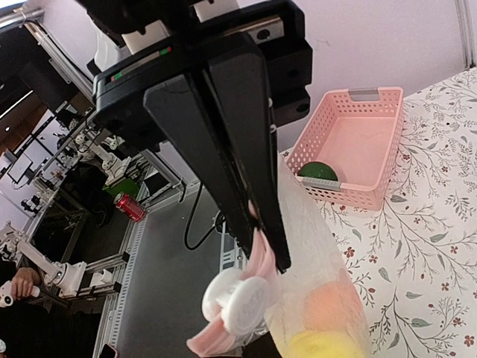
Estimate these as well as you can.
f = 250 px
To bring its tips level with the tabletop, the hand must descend 32.4 centimeters.
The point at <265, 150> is 36.6 centimeters above the tabletop.
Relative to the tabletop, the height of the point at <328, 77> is 11.4 centimeters.
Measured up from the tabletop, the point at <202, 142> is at 37.8 centimeters.
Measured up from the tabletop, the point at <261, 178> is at 36.1 centimeters.
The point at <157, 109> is 39.4 centimeters above the tabletop.
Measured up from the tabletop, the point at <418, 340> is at 0.0 centimeters.
